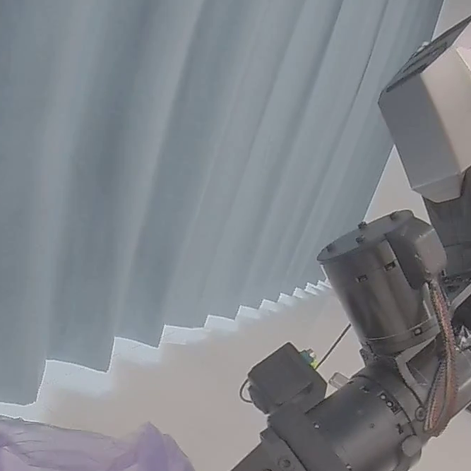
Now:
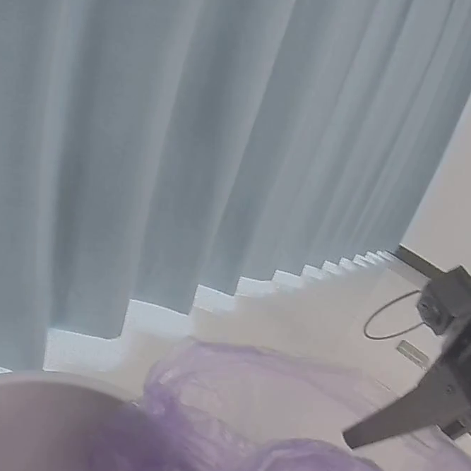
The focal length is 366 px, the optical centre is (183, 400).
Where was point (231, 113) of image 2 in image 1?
[128, 175]
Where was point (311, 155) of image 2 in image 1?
[228, 201]
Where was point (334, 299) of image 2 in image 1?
[268, 336]
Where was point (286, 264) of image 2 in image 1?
[217, 308]
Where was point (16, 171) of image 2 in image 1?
out of view
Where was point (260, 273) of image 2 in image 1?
[188, 320]
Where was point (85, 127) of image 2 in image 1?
out of view
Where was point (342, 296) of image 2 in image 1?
[276, 333]
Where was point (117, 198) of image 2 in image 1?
[13, 274]
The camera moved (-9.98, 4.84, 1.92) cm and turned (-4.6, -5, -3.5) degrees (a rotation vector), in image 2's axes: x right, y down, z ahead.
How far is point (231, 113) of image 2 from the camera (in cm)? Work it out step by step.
In image 1: (128, 175)
Lens distortion: too large to triangulate
Depth ≈ 50.3 cm
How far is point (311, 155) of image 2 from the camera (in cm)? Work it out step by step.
In image 1: (228, 201)
Lens distortion: too large to triangulate
Depth ≈ 77.8 cm
